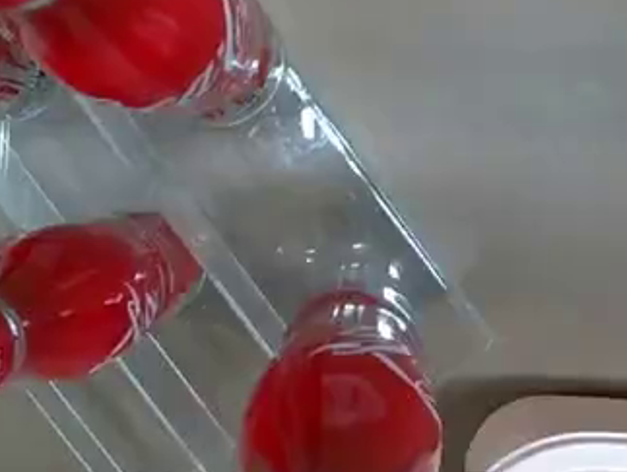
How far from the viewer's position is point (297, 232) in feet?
1.46

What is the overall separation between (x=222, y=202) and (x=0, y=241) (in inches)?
5.43

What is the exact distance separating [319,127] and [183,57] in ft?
0.85

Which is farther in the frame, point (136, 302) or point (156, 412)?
point (156, 412)

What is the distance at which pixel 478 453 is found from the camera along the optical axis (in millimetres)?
394

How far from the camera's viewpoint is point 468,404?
44.7cm

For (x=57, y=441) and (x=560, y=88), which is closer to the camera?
(x=560, y=88)

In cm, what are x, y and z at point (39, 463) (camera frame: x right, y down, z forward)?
(-17.0, 14.2, 47.9)

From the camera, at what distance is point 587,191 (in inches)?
16.75

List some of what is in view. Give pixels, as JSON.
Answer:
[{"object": "clear plastic rack", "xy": [321, 222]}]

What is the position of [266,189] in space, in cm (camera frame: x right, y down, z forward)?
(-2.7, -2.7, 44.5)

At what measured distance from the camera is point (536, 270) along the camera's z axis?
43.4 cm

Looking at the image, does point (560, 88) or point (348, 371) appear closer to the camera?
point (348, 371)

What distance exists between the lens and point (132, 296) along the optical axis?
26.9 cm

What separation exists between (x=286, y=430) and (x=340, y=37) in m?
0.31

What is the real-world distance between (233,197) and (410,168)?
10.5cm

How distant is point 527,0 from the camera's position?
417 mm

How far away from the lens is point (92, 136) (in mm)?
451
